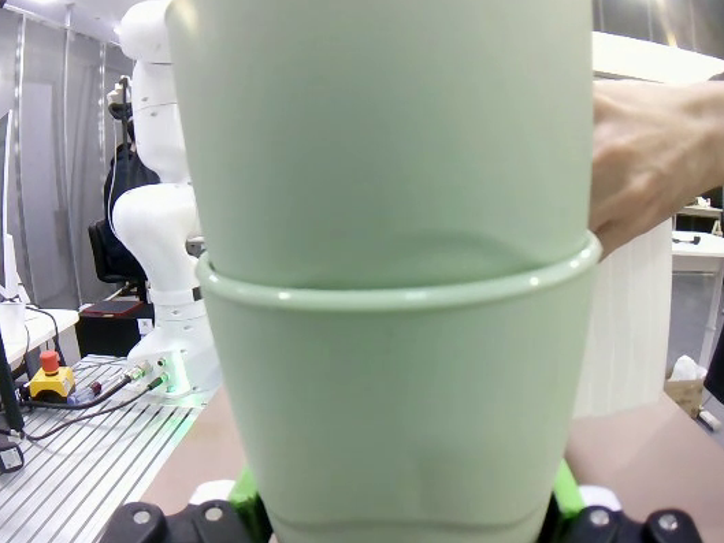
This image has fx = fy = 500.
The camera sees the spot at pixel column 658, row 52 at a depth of 4.975 m.
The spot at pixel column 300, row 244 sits 0.067 m from the camera.
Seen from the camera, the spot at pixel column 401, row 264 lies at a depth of 0.065 m.
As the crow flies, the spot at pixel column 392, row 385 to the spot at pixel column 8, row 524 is 0.727 m.
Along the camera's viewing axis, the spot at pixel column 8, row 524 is 0.483 m out.
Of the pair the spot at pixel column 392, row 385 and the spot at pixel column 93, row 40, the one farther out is the spot at pixel column 93, row 40.
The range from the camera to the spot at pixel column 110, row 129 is 4.407 m.
